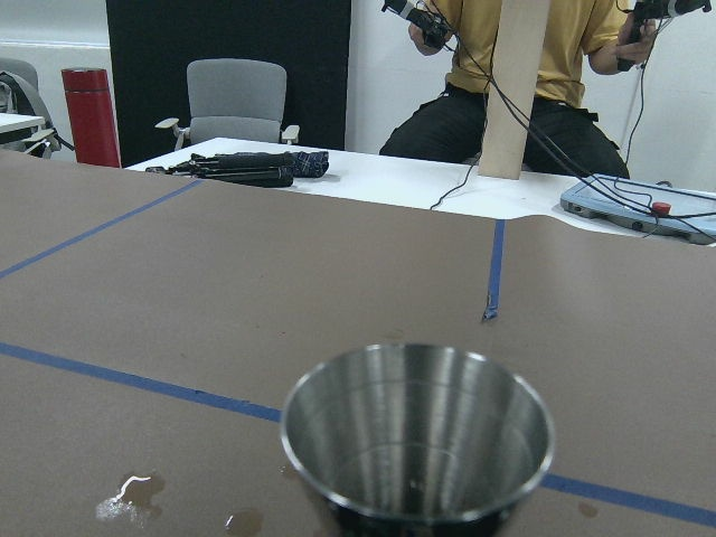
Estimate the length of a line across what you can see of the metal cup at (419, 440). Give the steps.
Physical size ~ 10.3 cm
Edge pixels: (282, 440), (553, 440)
Apparent size = 553 - 282 = 271 px
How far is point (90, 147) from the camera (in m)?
0.819
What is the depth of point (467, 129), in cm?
145.6
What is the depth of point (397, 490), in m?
0.229
